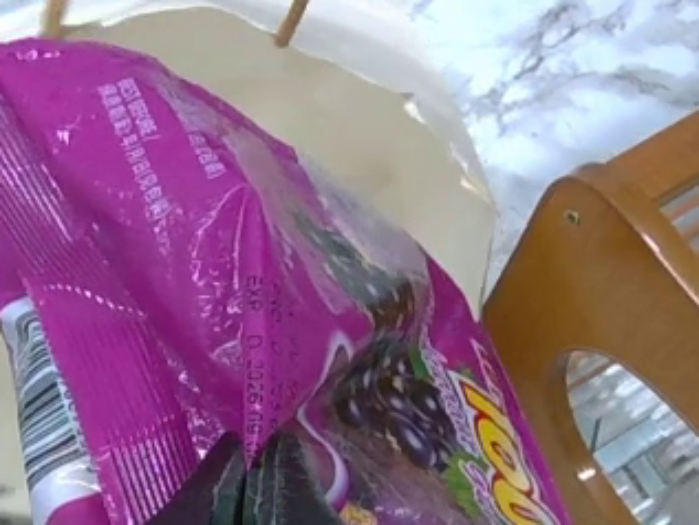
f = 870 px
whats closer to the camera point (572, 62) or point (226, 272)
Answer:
point (226, 272)
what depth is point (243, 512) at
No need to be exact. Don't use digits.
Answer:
four inches
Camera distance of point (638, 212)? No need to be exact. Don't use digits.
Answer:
ten inches
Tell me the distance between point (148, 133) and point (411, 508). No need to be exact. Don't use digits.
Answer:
three inches
